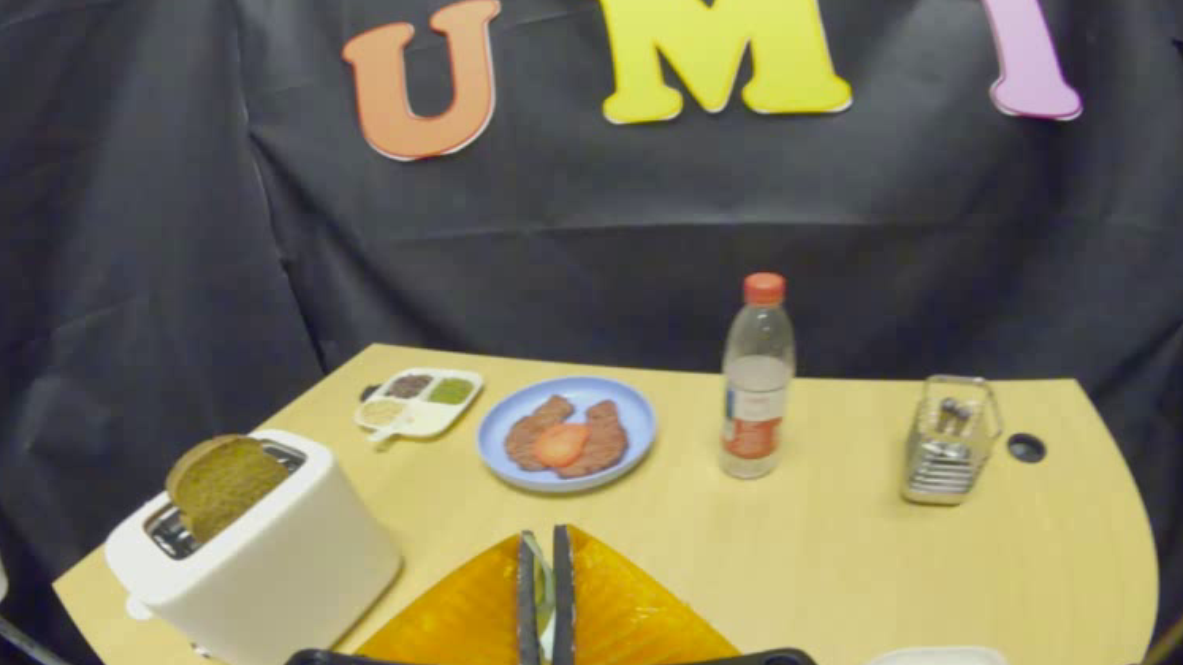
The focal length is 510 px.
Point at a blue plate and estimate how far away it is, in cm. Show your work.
Pixel: (586, 391)
Endpoints: (481, 456), (653, 413)
Size in the image = √((653 - 481)² + (456 - 413)²) = 177 px
Physical size ≈ 20.8 cm
Depth = focal length × physical size / size in the image = 510 × 20.8 / 177 = 59.9 cm
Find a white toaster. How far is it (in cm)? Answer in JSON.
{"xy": [263, 589], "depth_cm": 25.6}
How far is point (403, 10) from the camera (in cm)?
73.7
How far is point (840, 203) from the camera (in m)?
0.630
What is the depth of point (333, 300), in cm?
103.8
